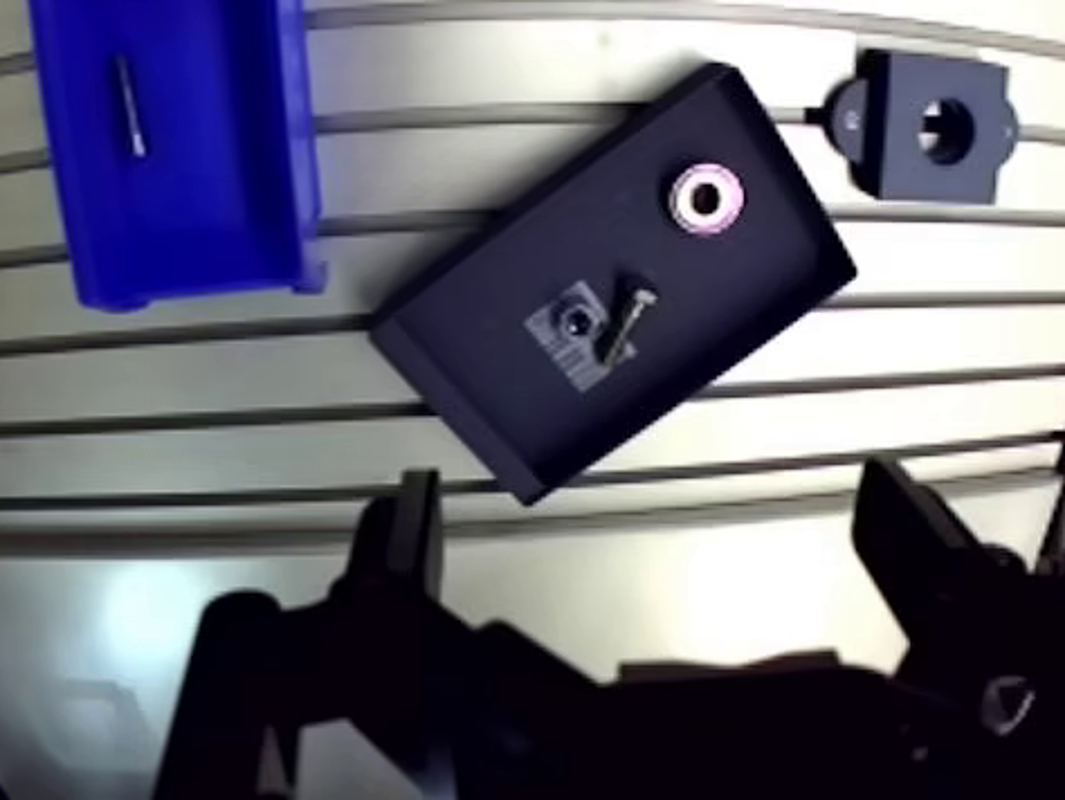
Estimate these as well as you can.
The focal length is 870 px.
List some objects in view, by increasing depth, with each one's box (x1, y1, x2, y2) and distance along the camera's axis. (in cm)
- metal bolt: [115, 56, 148, 157]; 36.1 cm
- metal ring: [667, 164, 746, 236]; 39.4 cm
- metal bolt: [602, 288, 658, 369]; 40.9 cm
- black tray: [371, 63, 856, 503]; 42.4 cm

